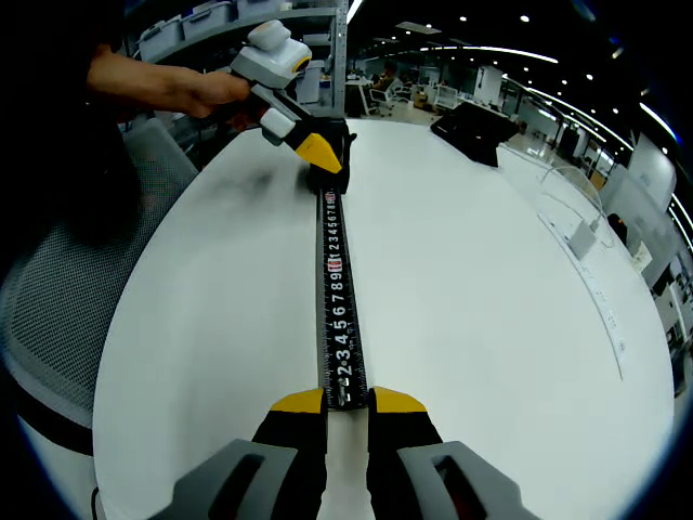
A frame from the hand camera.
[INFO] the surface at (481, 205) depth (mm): 272
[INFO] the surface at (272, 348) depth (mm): 144
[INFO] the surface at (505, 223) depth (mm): 250
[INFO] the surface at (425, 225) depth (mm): 232
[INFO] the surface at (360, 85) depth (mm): 2929
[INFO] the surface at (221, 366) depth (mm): 132
